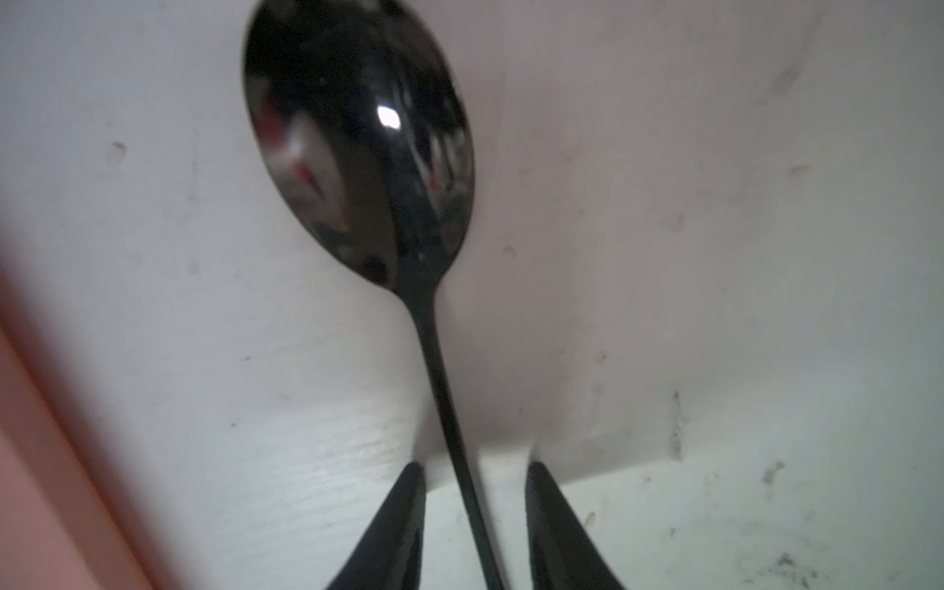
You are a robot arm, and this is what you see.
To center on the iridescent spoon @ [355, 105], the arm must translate left.
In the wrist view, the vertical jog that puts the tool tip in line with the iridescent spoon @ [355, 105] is 89 mm up.
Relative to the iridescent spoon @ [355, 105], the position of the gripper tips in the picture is lower.
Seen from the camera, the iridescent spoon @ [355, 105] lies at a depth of 65 mm.
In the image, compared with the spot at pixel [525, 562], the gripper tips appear higher.
